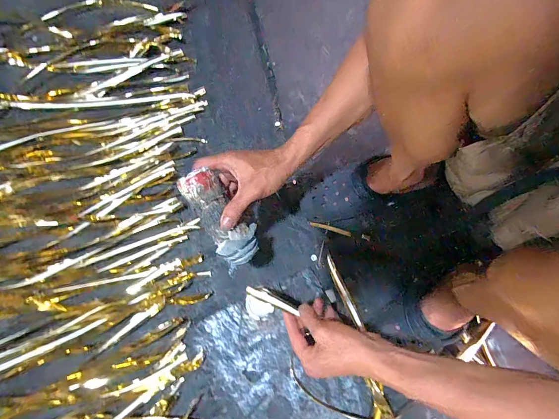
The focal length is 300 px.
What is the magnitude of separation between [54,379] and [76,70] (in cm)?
59.0

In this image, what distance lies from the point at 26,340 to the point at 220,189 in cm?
42.8

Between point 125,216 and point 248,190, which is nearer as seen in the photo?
point 248,190

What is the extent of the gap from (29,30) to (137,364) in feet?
2.441

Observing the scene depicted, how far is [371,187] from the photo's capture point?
535 mm

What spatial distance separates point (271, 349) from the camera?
1.645ft

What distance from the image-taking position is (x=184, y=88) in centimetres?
65.0

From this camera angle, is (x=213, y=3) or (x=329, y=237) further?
(x=213, y=3)

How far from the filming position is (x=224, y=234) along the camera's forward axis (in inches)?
15.60

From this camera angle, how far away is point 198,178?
376mm

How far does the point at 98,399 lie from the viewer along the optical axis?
18.13 inches

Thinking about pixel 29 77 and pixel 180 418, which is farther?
pixel 29 77

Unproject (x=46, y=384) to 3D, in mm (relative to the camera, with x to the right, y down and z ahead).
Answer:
(-370, 279, 470)

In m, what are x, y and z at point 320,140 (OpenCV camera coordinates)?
(0.056, -0.093, 0.401)

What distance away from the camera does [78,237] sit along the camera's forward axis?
0.552m

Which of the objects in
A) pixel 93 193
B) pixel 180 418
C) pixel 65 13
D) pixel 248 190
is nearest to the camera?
pixel 248 190

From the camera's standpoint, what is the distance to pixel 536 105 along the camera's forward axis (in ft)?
0.666

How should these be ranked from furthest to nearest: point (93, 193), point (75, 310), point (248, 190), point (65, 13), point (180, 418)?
point (65, 13) → point (93, 193) → point (75, 310) → point (180, 418) → point (248, 190)

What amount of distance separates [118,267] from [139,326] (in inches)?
4.43

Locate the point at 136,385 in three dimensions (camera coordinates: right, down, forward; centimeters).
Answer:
(-22.9, 28.2, 47.2)

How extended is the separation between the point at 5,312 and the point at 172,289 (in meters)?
0.286

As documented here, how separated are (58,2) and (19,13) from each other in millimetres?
83

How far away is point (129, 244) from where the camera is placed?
1.779 feet
